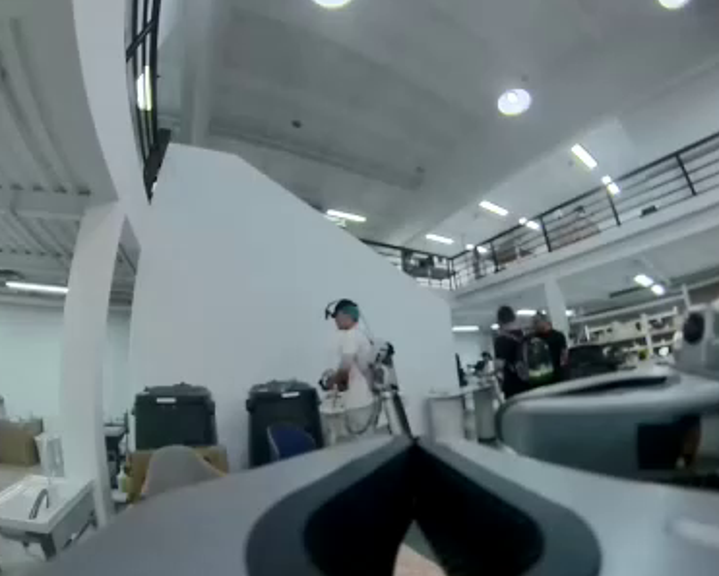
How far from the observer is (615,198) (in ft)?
12.258

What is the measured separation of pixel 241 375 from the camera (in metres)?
2.649

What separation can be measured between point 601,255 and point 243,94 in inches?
268.36

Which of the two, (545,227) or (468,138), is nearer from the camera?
(545,227)

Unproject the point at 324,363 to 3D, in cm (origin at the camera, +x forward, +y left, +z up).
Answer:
(311.3, 38.7, -81.4)

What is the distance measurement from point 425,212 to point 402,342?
4.925 meters

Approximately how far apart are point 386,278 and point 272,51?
422.4 cm

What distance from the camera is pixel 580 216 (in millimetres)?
4297

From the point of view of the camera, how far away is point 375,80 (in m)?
4.656

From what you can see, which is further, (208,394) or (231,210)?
(231,210)

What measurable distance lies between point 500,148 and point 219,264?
558.0cm

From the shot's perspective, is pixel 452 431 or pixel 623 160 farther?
pixel 623 160

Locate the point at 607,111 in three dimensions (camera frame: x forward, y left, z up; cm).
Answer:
(345.0, -412.3, 310.0)

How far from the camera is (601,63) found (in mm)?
3018

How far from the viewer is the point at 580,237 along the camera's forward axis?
4.171 metres

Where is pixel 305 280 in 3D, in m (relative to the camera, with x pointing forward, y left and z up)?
(3.280, 0.610, 0.088)

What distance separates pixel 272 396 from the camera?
2107 mm

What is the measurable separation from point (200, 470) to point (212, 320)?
1.578m

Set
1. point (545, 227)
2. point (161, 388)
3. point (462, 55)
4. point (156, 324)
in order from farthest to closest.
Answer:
point (545, 227) > point (462, 55) > point (156, 324) > point (161, 388)

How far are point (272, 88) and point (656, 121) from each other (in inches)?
290.45

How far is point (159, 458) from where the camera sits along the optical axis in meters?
1.230

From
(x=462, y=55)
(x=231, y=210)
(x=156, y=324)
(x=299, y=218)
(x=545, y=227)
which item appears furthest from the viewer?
(x=545, y=227)

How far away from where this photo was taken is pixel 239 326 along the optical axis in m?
2.780
